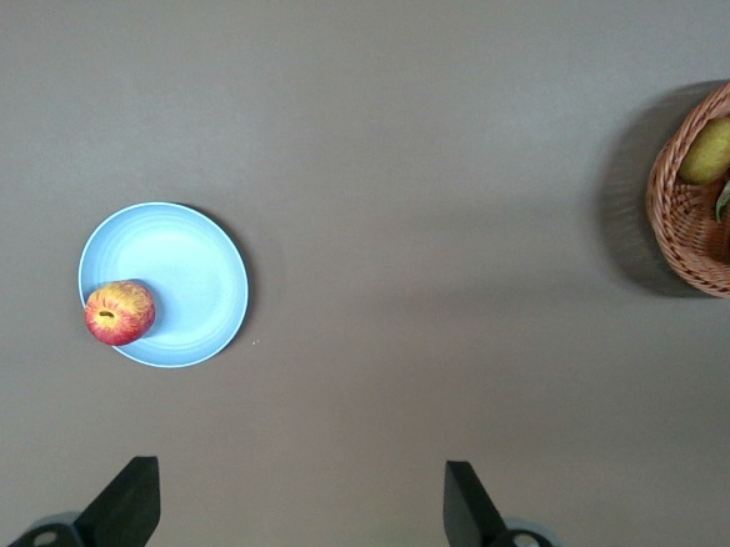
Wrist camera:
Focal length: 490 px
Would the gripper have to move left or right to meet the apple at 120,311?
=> Left
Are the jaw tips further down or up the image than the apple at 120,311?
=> Down
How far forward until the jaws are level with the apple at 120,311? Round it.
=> 0.37 m
